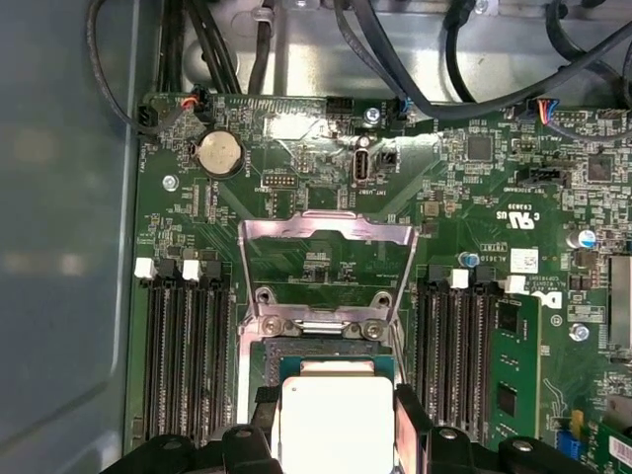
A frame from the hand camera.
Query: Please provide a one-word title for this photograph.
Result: Motherboard
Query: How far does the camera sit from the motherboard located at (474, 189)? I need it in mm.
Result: approx. 185 millimetres
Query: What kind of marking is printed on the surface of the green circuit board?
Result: White lettering and symbols
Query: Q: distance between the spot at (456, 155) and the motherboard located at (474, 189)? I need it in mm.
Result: approx. 18 millimetres
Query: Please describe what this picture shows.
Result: The picture shows a gripper holding a flat, pale square component above the processor socket of a green computer motherboard, with memory slots on both sides and dark cables along the top.
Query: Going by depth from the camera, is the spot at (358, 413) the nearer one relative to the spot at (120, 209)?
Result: yes
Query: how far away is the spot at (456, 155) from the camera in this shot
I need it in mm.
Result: approx. 186 millimetres
